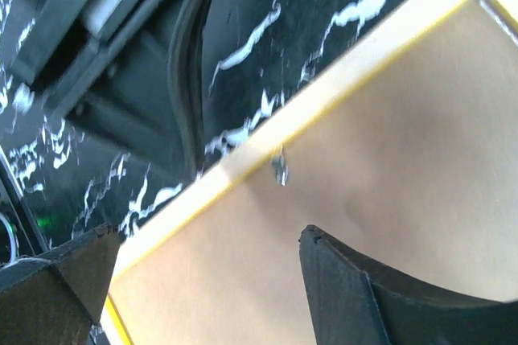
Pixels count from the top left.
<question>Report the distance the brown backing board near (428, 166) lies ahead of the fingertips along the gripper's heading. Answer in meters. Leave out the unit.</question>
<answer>0.025</answer>
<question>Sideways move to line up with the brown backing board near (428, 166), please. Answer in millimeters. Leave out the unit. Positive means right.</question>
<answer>+100</answer>
